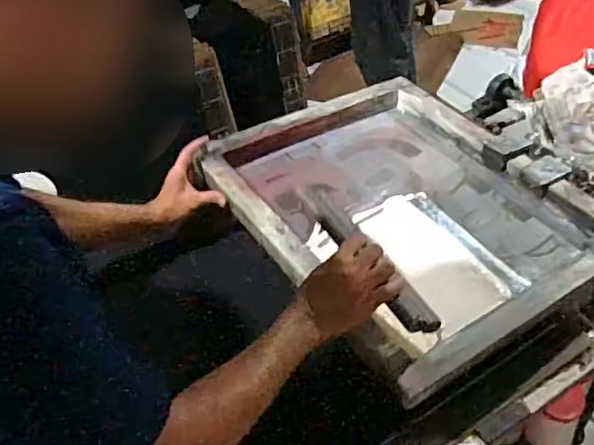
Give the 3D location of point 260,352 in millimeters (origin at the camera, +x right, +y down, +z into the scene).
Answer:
(-39, 141, 659)

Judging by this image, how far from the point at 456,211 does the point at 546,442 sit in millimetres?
650

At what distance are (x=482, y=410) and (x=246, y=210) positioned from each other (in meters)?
0.447

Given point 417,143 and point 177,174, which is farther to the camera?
point 417,143

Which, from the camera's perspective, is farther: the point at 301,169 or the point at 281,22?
the point at 281,22

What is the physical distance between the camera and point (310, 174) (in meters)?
1.053

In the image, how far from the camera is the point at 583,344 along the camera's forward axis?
2.753 feet

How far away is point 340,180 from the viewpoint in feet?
3.475

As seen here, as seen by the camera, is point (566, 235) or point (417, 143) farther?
point (417, 143)

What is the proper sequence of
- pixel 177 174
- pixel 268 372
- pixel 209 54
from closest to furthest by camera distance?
pixel 268 372 → pixel 177 174 → pixel 209 54

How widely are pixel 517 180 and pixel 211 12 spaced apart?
4.785 ft

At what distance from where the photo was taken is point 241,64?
220.8 centimetres

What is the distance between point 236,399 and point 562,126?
2.814 feet

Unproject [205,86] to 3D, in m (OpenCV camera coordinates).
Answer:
(-0.306, -0.455, 2.052)

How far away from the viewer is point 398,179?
106.8 centimetres

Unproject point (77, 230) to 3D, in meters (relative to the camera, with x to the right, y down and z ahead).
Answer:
(-0.320, 0.012, 0.902)

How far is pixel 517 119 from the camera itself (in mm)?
1164

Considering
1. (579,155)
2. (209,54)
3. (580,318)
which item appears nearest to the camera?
(580,318)

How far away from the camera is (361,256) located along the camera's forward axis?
28.91 inches

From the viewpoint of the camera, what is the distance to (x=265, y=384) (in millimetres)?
629

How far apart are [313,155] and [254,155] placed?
0.109 metres

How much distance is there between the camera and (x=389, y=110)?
1.204m

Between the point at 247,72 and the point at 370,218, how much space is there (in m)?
1.377
